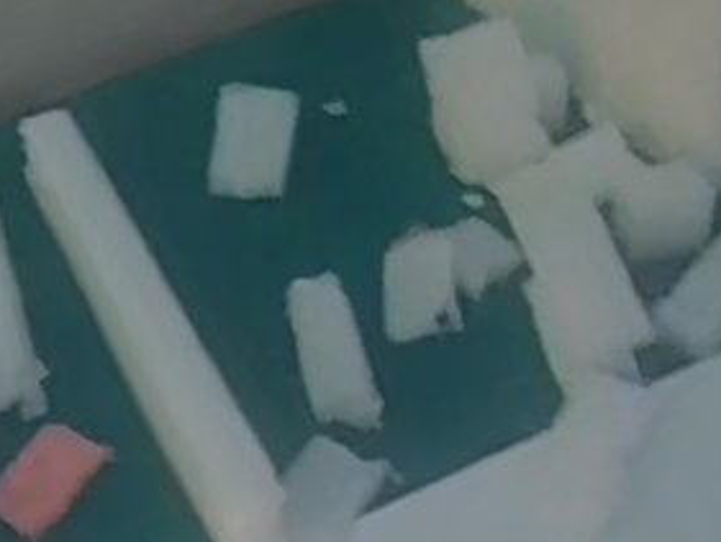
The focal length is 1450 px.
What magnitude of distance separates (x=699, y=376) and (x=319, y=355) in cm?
13.5

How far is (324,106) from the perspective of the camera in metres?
0.647

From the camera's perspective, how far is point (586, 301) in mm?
537

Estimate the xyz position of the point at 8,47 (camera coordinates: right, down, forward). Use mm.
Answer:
(-172, -109, 702)

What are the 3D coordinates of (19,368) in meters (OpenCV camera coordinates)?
(-0.130, 0.037, 0.546)

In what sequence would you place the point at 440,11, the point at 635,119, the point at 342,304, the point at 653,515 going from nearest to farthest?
the point at 653,515
the point at 342,304
the point at 635,119
the point at 440,11

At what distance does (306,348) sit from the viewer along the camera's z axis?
1.745 feet

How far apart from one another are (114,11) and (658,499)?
15.00 inches

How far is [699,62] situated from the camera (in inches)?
21.94

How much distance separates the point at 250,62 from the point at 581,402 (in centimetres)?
24.7

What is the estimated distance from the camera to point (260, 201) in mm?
608

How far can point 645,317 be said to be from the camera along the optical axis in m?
0.531

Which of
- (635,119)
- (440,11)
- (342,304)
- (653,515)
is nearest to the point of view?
(653,515)

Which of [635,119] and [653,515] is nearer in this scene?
[653,515]

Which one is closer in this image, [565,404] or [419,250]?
[565,404]

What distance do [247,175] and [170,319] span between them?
0.103 m

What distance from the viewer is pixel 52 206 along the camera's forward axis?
59.4 centimetres

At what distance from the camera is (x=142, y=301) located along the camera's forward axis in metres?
0.539

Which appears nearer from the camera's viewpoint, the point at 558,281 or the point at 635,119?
the point at 558,281

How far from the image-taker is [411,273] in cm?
56.7

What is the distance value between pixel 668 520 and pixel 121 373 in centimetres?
20.5

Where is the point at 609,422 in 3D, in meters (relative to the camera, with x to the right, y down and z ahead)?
(0.084, 0.051, 0.493)

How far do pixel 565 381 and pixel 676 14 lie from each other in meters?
0.152
